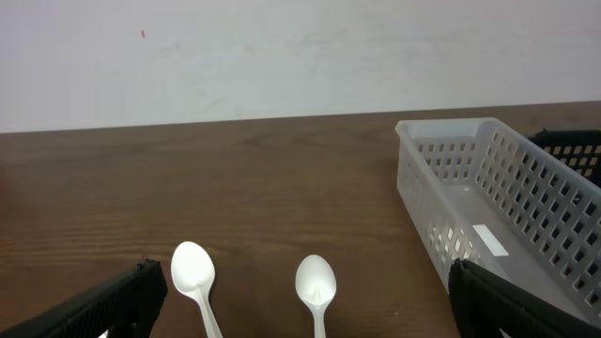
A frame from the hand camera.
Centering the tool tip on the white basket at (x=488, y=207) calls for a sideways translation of 23 cm to the right.
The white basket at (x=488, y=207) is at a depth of 37 cm.
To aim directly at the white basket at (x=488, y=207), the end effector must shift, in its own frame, down.
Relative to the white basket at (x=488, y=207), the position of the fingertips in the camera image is lower.
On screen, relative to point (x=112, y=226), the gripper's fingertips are lower.
